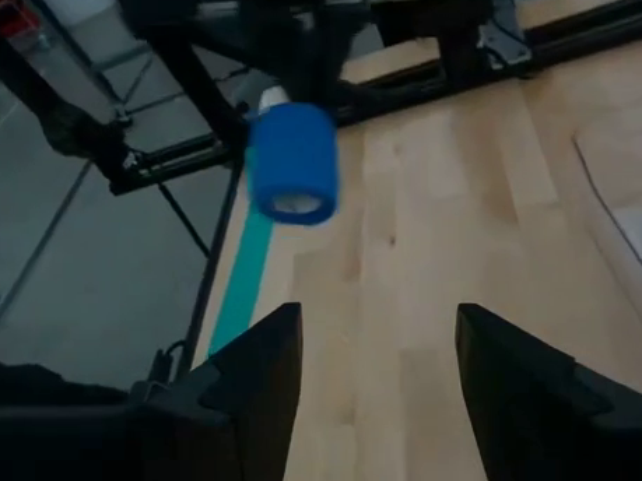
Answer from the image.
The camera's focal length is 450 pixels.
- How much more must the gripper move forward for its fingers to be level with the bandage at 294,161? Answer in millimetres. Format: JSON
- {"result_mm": 133}
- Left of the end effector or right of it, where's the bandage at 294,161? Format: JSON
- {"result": "left"}
